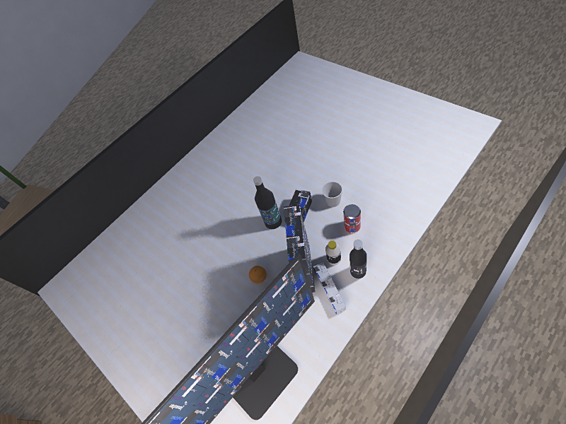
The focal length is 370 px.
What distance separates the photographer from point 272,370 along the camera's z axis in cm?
125.1

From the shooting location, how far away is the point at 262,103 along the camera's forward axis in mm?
2003

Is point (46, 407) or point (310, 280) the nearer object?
point (310, 280)

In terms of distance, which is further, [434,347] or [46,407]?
[46,407]

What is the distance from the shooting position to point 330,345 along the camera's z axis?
1.272 meters

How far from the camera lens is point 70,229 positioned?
1577 mm

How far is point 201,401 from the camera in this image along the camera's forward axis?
96.0 centimetres

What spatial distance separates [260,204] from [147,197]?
2.232ft

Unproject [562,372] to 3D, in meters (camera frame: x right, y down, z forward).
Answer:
(1.355, 0.778, 1.784)

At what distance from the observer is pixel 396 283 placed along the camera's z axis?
2.157m

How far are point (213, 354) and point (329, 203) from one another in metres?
0.857

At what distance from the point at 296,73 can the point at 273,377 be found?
62.99 inches

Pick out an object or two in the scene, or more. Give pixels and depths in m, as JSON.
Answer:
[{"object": "monitor", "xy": [244, 357], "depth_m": 1.024}, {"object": "bottle", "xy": [333, 253], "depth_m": 1.351}, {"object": "cup", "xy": [332, 191], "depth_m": 1.579}]

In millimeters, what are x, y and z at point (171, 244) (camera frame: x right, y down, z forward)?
(-489, 141, 1612)

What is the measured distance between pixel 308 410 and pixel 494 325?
1072 millimetres

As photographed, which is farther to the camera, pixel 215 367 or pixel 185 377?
pixel 215 367

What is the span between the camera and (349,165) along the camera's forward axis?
5.493 feet

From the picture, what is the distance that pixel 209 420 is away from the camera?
1078mm
